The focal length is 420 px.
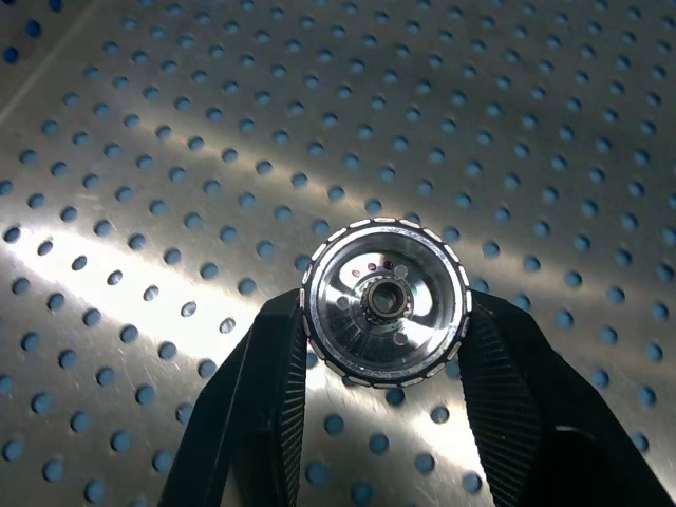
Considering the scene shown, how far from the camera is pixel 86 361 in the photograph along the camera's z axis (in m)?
0.16

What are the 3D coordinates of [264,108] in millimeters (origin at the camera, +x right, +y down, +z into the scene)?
(-32, -71, 205)

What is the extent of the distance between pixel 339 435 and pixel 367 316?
8.3cm

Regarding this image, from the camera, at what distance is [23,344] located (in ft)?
0.54

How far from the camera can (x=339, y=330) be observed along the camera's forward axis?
0.298 ft

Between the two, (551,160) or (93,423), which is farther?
(551,160)

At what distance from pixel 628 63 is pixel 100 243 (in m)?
0.28

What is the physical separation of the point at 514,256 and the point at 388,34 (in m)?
0.13

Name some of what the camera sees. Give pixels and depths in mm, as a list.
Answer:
- metal roller (386, 301): 91 mm

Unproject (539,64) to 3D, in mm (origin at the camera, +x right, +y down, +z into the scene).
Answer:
(109, -98, 217)

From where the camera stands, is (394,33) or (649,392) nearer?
(649,392)

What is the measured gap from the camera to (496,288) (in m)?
0.17

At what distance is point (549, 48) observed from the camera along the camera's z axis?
0.22 m

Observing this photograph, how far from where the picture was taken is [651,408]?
0.519ft

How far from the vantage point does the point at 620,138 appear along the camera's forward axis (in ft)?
0.66

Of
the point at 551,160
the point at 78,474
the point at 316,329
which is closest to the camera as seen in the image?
the point at 316,329

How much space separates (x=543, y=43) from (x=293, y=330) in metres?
0.22

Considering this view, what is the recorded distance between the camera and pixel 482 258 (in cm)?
18.0
